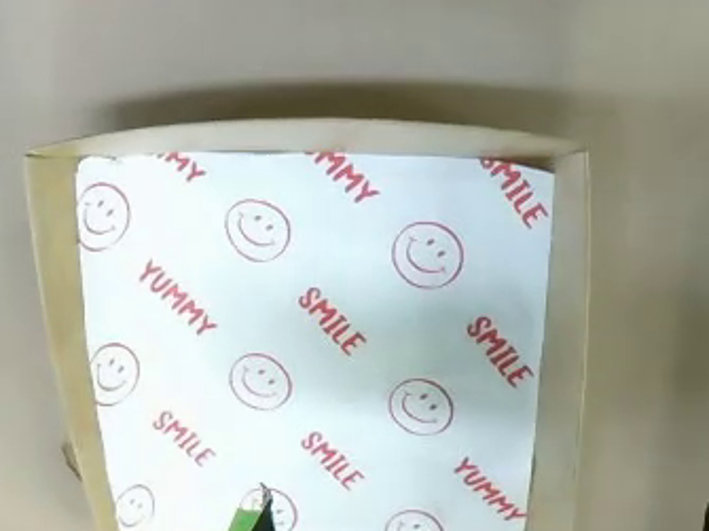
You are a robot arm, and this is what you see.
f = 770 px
the surface at (189, 108) camera distance: 19 cm
the surface at (291, 225) camera distance: 20 cm
the surface at (470, 98) camera distance: 18 cm
the surface at (602, 204) camera distance: 18 cm
the surface at (219, 178) camera distance: 20 cm
